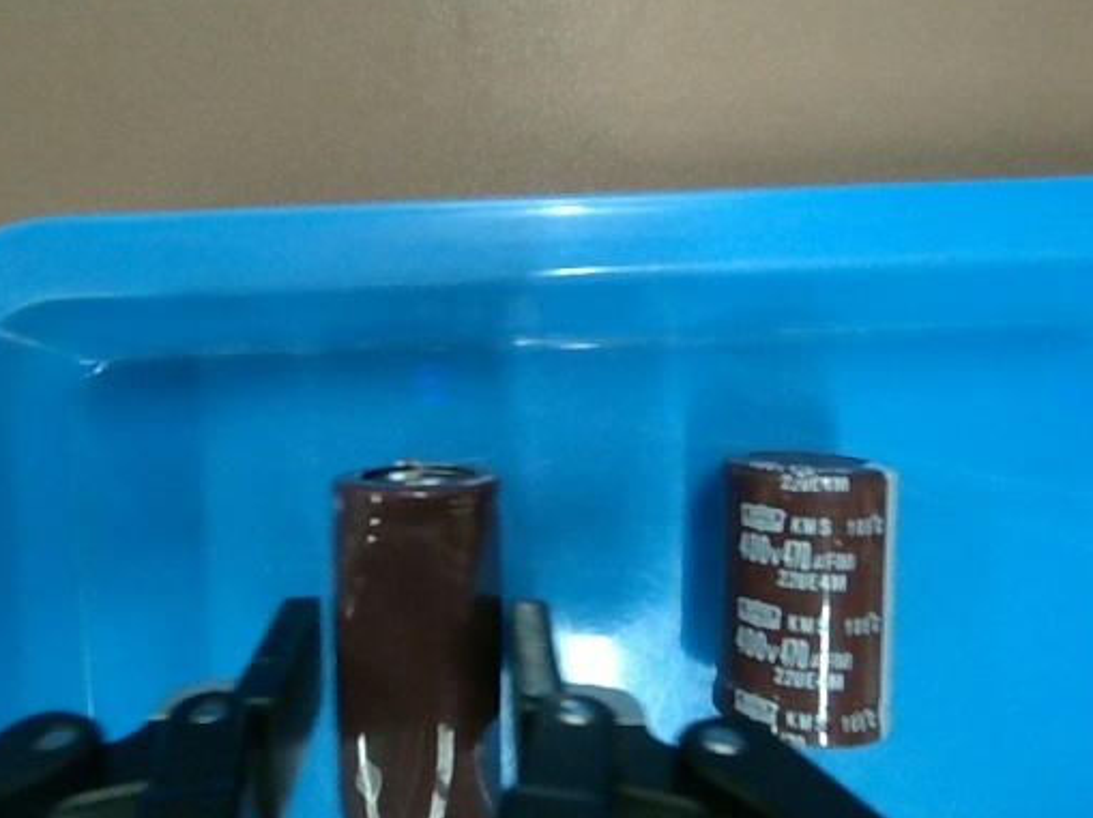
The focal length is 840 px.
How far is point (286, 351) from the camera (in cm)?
16.1
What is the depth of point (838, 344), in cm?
16.3
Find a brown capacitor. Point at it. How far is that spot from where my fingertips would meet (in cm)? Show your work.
Where the fingertips would meet: at (412, 678), depth ≈ 16.4 cm
Brown capacitor: at (417, 655), depth ≈ 13.5 cm
Forward = object depth - fingertip depth = 13.5 - 16.4 = -2.9 cm
Right of the fingertips ≈ 0.3 cm
Down from the fingertips ≈ -1.5 cm
Total distance = √(forward² + right² + down²) = √((-2.9)² + 0.3² + (-1.5)²) = 3.3 cm
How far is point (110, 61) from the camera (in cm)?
16.5
